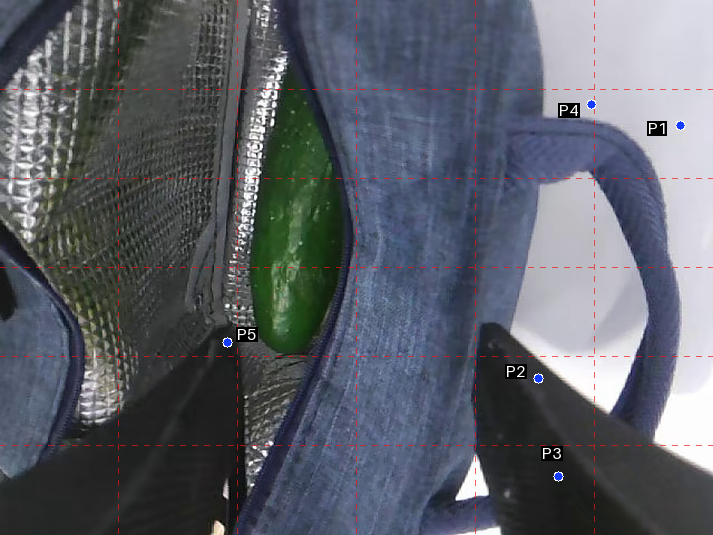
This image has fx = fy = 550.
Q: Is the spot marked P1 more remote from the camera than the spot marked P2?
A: Yes.
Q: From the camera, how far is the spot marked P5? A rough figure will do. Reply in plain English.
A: In this image, the depth of the spot marked P5 is roughly 108 mm.
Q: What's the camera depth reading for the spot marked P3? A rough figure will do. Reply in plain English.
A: The spot marked P3 sits 73 mm from the camera.
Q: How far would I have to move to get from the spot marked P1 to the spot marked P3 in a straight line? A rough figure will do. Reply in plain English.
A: The real-world distance between the spot marked P1 and the spot marked P3 is approximately 178 mm.
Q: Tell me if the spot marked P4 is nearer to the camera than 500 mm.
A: Yes.
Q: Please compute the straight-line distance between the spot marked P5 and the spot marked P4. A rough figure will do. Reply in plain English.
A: The spot marked P5 and the spot marked P4 sit about 181 mm from each other.
